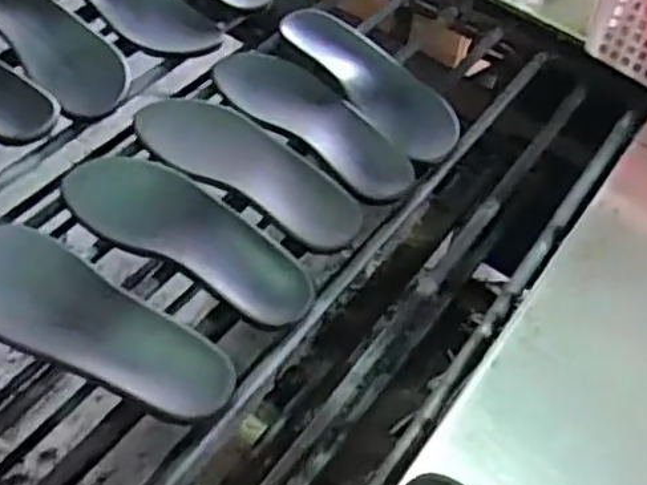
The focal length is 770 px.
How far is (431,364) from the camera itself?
1.467m

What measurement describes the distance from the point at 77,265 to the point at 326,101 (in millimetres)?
302

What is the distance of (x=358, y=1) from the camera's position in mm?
1104

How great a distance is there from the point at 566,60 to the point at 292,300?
462mm

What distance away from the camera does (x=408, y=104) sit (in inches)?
31.50

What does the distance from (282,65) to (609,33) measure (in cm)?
36.3

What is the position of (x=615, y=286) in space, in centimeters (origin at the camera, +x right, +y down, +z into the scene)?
(27.1, 4.0, 70.2)

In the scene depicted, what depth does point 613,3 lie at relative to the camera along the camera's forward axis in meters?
0.792

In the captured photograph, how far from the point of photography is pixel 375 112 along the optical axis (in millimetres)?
801

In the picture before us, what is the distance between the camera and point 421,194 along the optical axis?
2.497ft

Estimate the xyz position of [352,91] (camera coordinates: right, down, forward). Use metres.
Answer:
(0.033, -0.166, 0.824)

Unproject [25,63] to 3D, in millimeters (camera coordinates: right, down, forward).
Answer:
(-318, -194, 823)

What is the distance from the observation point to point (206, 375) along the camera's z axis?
0.608 m

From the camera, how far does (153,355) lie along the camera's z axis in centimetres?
61.6

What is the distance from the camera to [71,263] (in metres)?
0.684

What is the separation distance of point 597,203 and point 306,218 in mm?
290

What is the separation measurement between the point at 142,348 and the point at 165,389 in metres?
0.040

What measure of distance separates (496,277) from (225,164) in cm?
88.1
